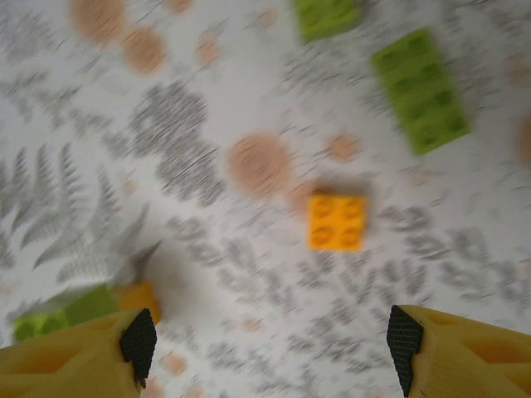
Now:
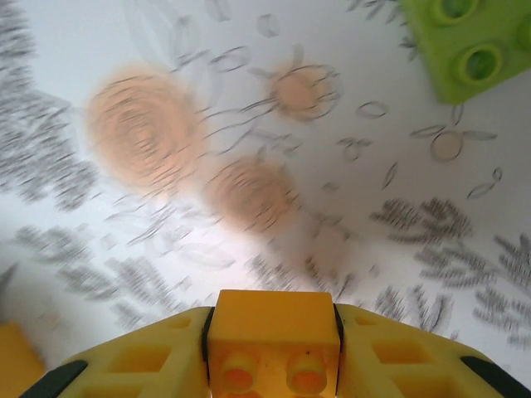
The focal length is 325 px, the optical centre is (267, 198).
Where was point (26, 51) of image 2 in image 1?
[202, 121]
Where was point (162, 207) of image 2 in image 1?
[260, 207]
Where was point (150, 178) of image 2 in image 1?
[257, 189]
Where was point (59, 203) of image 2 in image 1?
[199, 202]
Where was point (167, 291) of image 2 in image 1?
[255, 260]
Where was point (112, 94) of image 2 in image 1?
[244, 144]
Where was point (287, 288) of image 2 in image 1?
[329, 259]
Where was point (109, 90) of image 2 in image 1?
[242, 142]
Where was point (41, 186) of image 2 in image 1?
[191, 191]
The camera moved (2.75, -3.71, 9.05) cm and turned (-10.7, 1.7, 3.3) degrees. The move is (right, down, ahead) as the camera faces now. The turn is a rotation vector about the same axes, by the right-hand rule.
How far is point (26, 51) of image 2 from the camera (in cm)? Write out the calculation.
In image 1: (202, 121)
Lens distortion: small
Corrected for the turn = (202, 121) rotated by (10.7, -1.7, -3.3) degrees = (181, 57)
Shift in x = 181 - 26 = 155 px
Pixels from centre = 181 - 267 = -86 px
Depth = (focal length * move right - pixels from centre * move ahead) / shift = (325 * 2.75 - (-86) * 9.05) / 155 = (893.75 - (-778.3)) / 155 = 1672.05 / 155 = 10.8 cm
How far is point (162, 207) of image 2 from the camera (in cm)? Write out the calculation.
In image 1: (260, 207)
Lens distortion: small
Corrected for the turn = (260, 207) rotated by (10.7, -1.7, -3.3) degrees = (249, 147)
Shift in x = 249 - 162 = 87 px
Pixels from centre = 249 - 267 = -18 px
Depth = (focal length * move right - pixels from centre * move ahead) / shift = (325 * 2.75 - (-18) * 9.05) / 87 = (893.75 - (-162.9)) / 87 = 1056.65 / 87 = 12.1 cm
